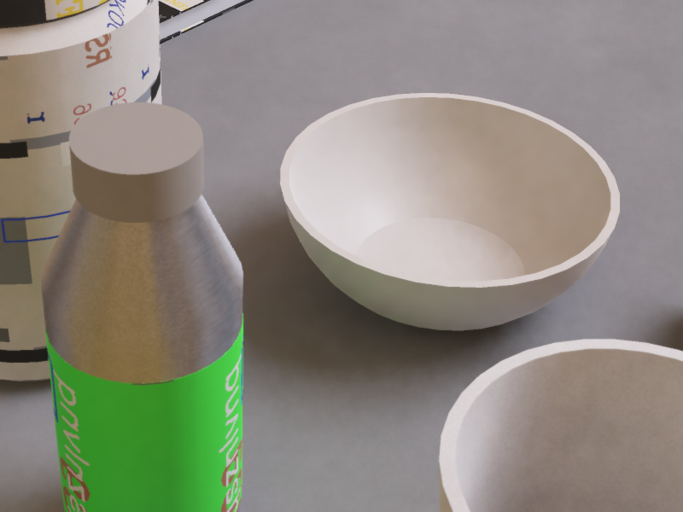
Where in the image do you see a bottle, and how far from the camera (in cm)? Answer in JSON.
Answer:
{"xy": [144, 322], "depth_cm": 32.0}

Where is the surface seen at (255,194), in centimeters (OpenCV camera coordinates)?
(-3.2, -2.3, 52.7)

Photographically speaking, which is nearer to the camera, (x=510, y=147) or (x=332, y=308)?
(x=332, y=308)

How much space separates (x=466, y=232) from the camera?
50.7cm

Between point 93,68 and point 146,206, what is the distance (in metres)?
0.083

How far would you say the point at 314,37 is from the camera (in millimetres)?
625

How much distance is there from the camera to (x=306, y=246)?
0.448 metres

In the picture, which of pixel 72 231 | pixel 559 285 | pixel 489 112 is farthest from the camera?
pixel 489 112

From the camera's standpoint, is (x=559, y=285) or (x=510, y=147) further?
(x=510, y=147)

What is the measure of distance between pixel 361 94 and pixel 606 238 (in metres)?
0.174

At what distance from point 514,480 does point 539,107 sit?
308 millimetres

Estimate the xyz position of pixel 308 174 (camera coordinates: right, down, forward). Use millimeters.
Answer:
(-11, -28, 486)

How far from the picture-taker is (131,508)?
35.5 centimetres

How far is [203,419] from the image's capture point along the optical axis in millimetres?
344

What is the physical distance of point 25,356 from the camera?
0.426 m

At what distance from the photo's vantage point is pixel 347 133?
0.502m

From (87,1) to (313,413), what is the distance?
146 mm

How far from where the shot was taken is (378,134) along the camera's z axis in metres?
0.509
